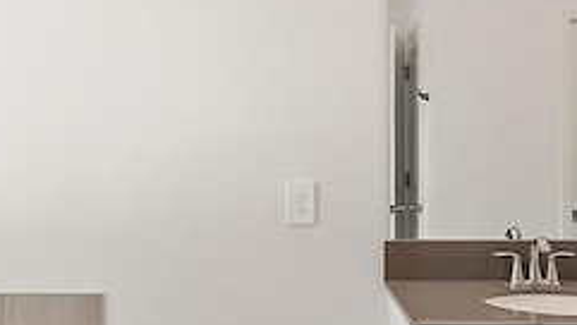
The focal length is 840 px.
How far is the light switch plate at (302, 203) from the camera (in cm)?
235.7
